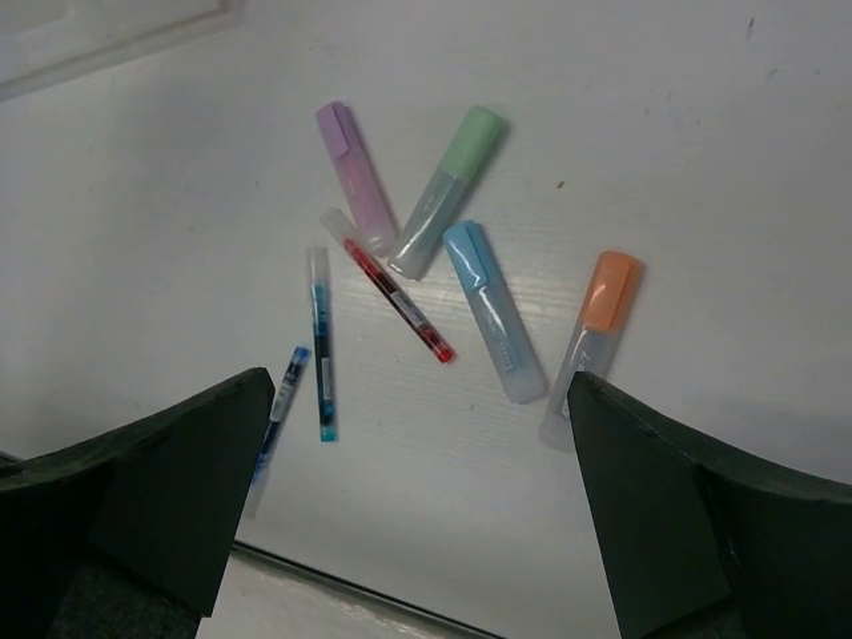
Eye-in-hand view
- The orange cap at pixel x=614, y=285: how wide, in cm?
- Close to 2.6 cm.
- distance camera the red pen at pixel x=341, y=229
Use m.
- Looks like 0.374 m.
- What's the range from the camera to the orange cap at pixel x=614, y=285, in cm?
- Looks like 28.6 cm.
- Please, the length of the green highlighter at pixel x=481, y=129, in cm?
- I'd guess 11.8 cm.
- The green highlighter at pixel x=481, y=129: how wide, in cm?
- Something like 2.3 cm.
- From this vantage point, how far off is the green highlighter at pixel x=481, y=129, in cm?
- About 32.4 cm.
